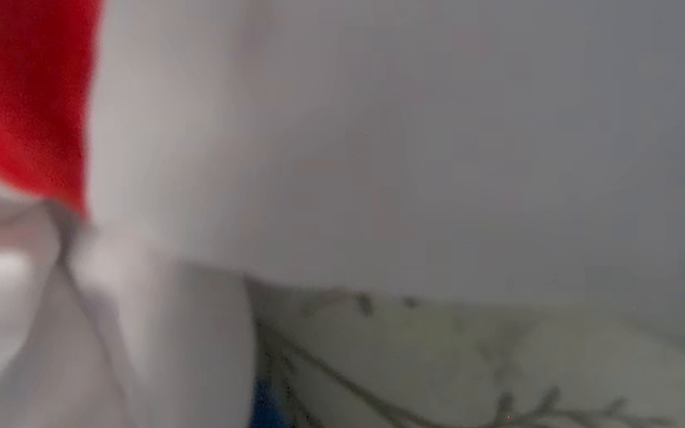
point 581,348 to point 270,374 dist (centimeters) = 4.3
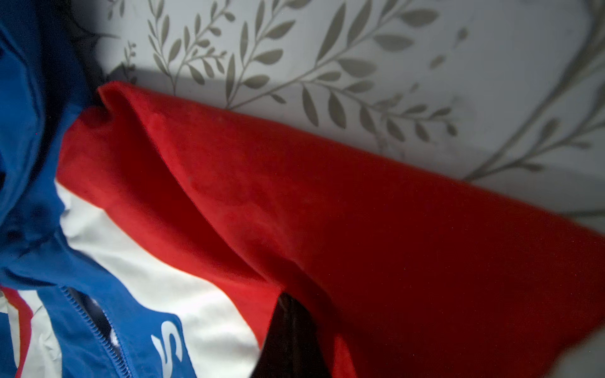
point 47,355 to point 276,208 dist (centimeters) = 29.6
